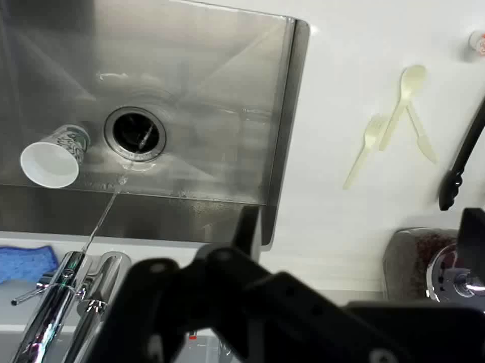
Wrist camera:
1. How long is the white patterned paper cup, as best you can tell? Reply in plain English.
Probably 12.2 centimetres.
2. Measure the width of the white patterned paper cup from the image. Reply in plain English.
8.5 centimetres wide.
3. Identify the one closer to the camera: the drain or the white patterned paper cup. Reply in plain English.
The white patterned paper cup is in front.
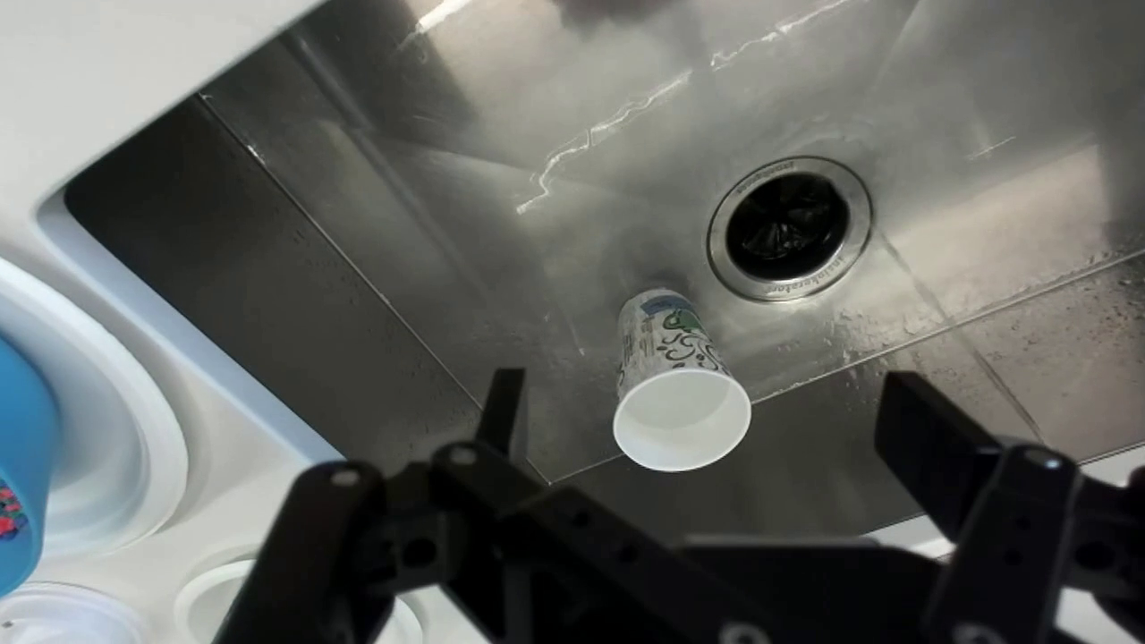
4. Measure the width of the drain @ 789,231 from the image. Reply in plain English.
11.3 centimetres wide.
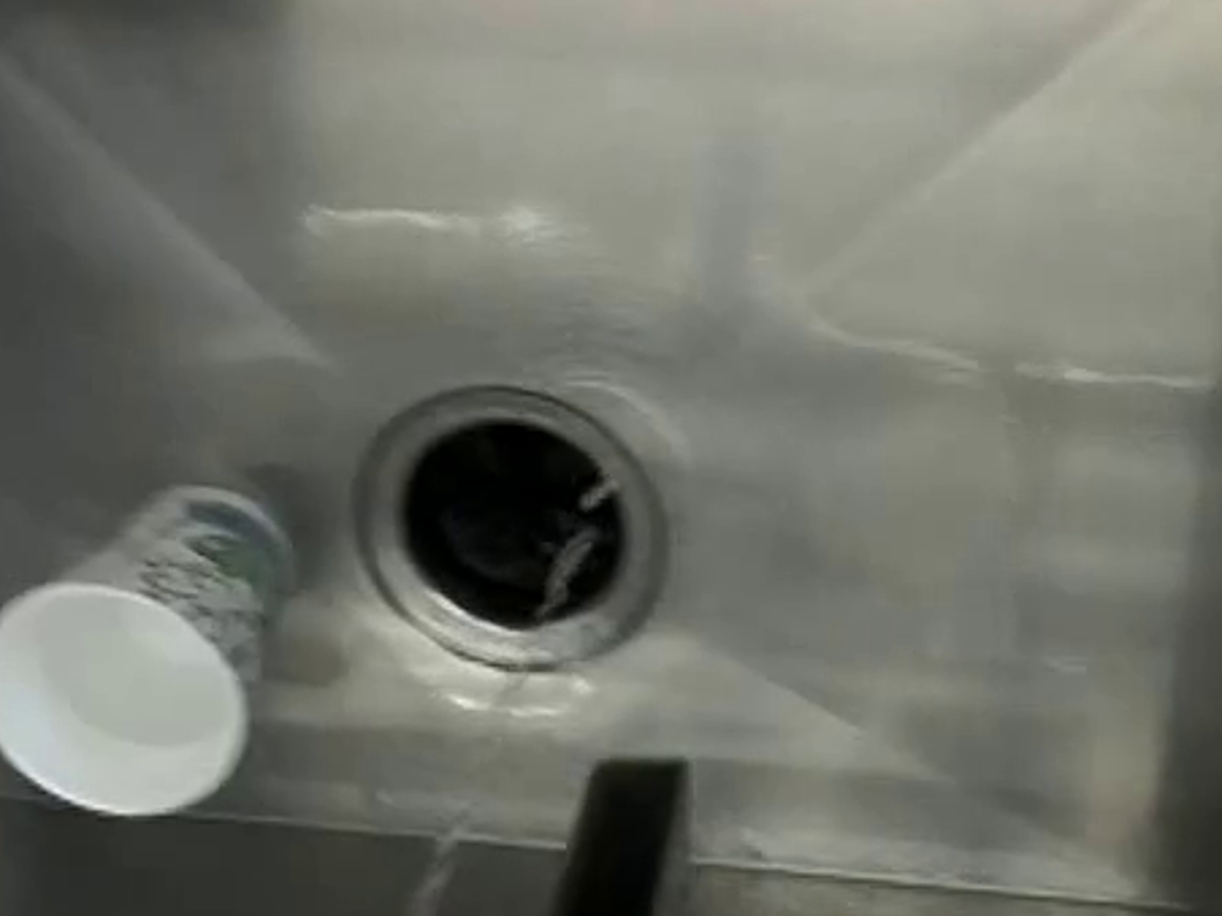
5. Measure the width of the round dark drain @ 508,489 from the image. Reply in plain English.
8.6 centimetres wide.
